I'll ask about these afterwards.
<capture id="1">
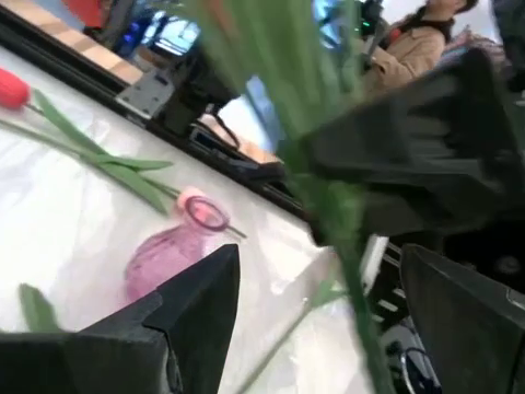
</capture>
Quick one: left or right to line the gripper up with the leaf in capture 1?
left

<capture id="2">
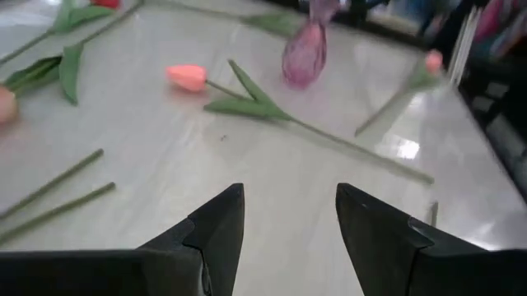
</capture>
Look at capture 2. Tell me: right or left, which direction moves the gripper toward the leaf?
left

